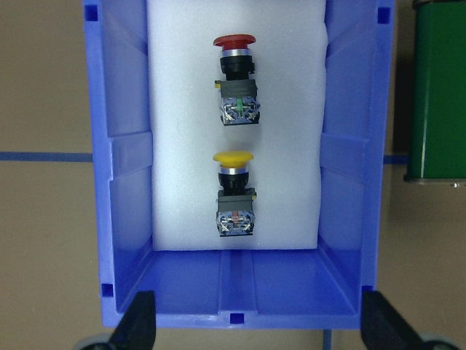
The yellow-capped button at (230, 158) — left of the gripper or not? yes
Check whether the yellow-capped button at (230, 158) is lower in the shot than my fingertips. no
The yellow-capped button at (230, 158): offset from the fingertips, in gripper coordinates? left: 1.7 cm, up: 5.8 cm, forward: 13.5 cm
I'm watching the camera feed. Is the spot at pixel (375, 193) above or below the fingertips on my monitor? above
